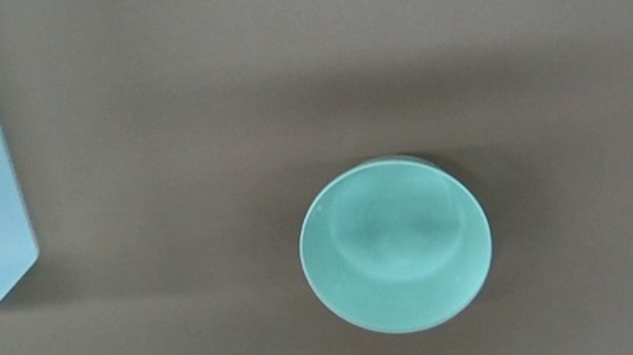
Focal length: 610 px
Input: how wide the pale mint-green bowl is? (Unit: cm)
Output: 12.5 cm.
